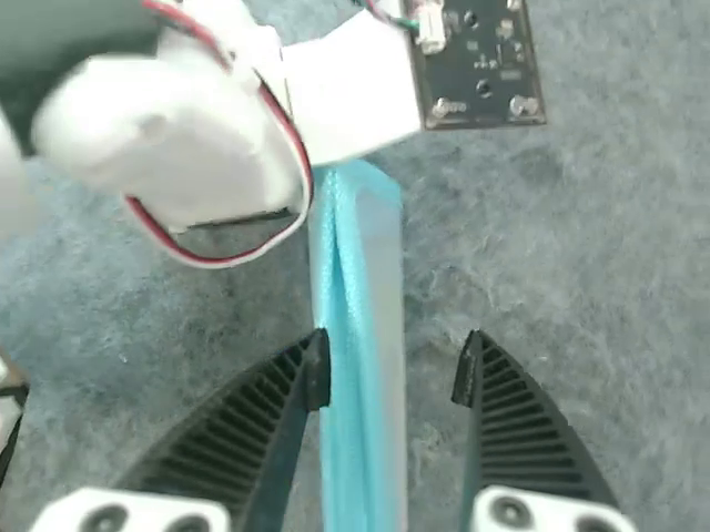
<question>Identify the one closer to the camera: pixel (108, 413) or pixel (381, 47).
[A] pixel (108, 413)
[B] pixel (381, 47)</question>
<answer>B</answer>
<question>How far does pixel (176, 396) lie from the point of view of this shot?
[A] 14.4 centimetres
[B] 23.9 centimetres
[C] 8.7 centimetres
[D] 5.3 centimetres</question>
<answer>B</answer>
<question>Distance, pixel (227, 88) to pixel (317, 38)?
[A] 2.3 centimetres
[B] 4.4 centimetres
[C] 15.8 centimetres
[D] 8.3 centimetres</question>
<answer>C</answer>
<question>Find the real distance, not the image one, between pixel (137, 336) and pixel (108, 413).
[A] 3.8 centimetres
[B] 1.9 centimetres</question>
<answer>A</answer>
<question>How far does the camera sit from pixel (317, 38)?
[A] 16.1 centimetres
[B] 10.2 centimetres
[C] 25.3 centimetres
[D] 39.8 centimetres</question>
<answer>C</answer>
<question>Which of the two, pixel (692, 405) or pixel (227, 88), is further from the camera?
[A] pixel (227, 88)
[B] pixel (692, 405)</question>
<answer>B</answer>
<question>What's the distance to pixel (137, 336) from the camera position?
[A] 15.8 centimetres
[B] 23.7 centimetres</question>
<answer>B</answer>
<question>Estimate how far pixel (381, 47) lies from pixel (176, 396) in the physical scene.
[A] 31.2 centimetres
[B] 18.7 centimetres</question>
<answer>B</answer>
